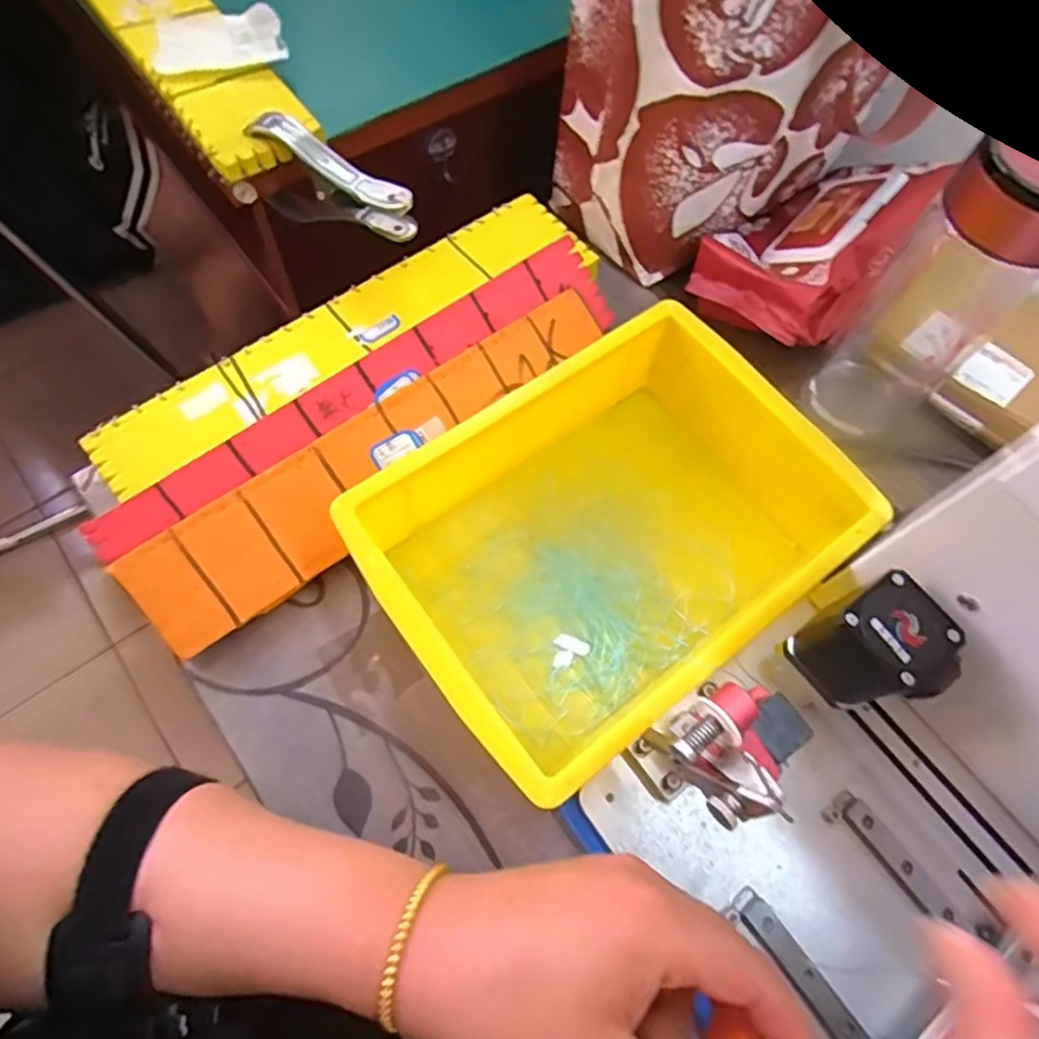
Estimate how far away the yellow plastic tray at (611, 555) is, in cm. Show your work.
Edge pixels: (429, 678), (772, 384)
Actual size: about 25.8 cm
Size in the image = sqrt((772 - 429)^2 + (678 - 384)^2) = 452 px
Focal length: about 640 px
Depth = focal length * actual size / size in the image = 640 * 25.8 / 452 = 36.5 cm
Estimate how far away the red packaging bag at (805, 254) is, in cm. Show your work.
Edge pixels: (692, 298), (958, 166)
Actual size: about 20.9 cm
Size in the image = sqrt((958 - 692)^2 + (298 - 166)^2) = 297 px
Depth = focal length * actual size / size in the image = 640 * 20.9 / 297 = 45.0 cm
